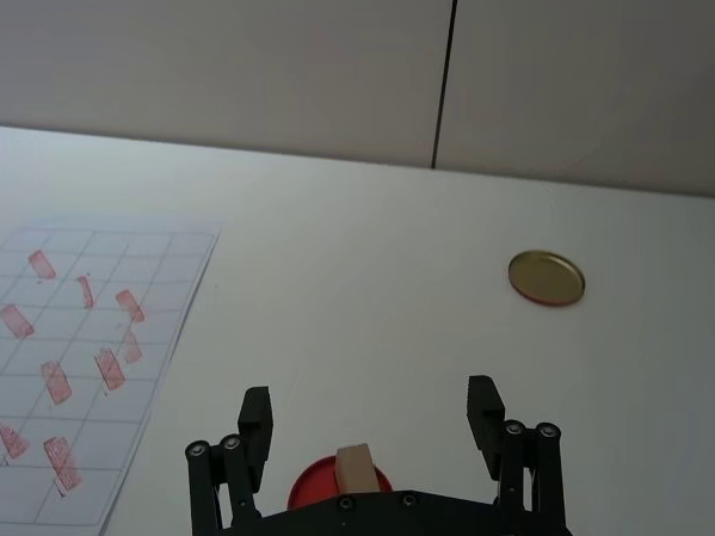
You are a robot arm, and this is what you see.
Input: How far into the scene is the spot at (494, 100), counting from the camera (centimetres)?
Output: 46.8
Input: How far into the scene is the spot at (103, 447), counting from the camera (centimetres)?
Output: 30.1
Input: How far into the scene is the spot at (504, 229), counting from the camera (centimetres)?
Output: 45.6
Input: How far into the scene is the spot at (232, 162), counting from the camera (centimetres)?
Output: 52.5
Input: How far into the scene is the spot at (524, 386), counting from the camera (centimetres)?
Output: 34.0
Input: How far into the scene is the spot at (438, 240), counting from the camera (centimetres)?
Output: 44.5
